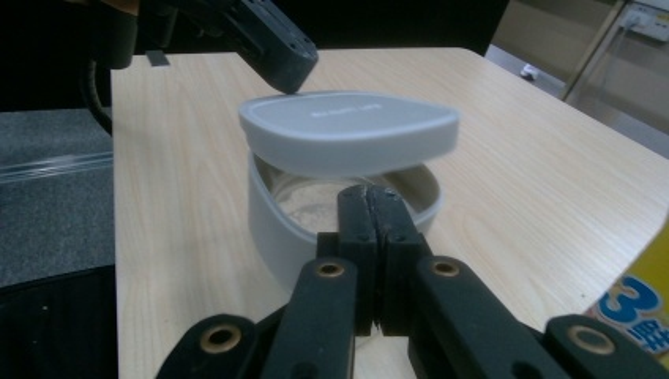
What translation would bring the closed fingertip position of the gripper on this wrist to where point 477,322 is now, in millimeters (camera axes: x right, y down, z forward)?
(15, 15, -57)

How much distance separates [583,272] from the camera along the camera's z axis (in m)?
0.260

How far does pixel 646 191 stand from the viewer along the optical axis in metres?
0.356

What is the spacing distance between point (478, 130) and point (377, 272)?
0.371 meters

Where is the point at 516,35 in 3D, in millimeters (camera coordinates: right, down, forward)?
(894, -752, 1666)

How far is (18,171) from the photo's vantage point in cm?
109.7

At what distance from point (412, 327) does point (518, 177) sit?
31.5 cm

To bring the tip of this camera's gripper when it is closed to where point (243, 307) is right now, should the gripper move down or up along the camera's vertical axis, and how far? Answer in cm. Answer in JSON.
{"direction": "down", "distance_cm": 6.3}

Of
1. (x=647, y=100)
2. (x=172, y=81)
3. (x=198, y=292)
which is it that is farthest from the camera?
(x=647, y=100)

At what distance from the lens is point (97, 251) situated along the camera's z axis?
3.027ft

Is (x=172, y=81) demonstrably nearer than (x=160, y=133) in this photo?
No

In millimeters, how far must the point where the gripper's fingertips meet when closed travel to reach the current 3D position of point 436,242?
166

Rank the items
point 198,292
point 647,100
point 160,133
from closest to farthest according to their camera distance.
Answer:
1. point 198,292
2. point 160,133
3. point 647,100

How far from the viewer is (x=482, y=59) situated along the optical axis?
1.960 ft

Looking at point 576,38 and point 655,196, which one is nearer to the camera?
point 655,196

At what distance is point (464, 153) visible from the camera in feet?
1.179

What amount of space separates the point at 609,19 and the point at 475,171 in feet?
4.999

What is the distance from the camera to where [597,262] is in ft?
0.884

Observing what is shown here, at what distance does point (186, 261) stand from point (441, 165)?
0.797 feet

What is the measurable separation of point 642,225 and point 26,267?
121.2 centimetres

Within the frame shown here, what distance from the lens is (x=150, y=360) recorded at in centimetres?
17.2

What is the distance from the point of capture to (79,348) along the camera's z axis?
0.253m

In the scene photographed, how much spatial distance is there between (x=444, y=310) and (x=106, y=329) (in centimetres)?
30.4

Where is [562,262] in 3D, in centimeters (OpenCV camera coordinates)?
(17.7, 5.7, 26.4)

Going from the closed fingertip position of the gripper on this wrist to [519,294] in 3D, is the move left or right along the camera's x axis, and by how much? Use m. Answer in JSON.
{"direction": "right", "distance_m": 0.119}

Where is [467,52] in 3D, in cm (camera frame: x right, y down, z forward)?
(24.1, -24.5, 61.5)

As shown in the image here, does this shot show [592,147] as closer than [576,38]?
Yes
